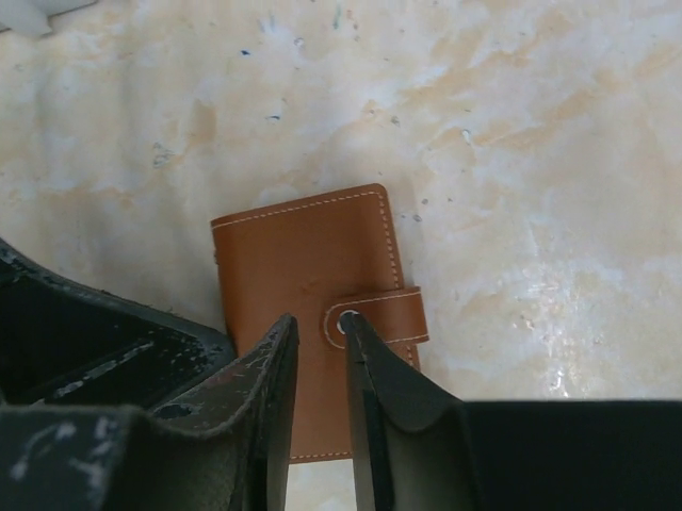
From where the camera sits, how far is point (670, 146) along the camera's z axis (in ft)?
0.585

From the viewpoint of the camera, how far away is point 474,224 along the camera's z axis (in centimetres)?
19.0

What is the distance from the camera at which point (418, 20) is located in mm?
197

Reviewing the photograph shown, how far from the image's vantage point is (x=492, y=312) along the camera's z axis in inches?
7.40

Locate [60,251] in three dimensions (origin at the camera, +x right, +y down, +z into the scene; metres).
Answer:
(-0.139, -0.002, 0.224)

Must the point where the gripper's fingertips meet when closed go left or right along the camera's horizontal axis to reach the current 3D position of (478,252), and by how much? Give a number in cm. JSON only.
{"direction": "right", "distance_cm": 6.2}

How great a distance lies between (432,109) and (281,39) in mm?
75

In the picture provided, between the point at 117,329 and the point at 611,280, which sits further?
the point at 611,280

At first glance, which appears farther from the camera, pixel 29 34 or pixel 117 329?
pixel 29 34

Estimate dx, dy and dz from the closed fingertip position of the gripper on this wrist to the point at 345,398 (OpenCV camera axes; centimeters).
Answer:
(0.8, 3.5, 3.2)

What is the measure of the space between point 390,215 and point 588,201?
7.9cm

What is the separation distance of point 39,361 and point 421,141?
0.528ft

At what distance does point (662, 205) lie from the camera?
17.8 centimetres

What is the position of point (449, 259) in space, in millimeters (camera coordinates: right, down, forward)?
(45, 2, 192)

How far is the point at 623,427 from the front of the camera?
3.3 centimetres

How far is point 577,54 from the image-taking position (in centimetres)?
18.6

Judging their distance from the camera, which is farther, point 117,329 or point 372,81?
point 372,81

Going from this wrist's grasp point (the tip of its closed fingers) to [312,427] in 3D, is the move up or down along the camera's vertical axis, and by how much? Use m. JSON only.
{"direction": "down", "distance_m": 0.047}

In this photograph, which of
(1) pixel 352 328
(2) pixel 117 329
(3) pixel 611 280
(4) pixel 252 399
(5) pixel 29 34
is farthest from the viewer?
(5) pixel 29 34

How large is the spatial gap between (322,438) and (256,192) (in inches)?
4.28

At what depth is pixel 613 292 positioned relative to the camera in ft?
0.592

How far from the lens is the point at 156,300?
21.4 cm

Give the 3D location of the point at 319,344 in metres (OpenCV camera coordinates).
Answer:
(-0.009, 0.036, 0.184)

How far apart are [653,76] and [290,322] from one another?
0.169 meters

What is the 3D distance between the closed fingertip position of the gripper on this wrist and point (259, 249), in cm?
5.5

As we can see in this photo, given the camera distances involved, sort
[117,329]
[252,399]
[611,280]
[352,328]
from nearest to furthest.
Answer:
[252,399]
[352,328]
[117,329]
[611,280]

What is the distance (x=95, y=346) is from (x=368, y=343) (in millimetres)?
96
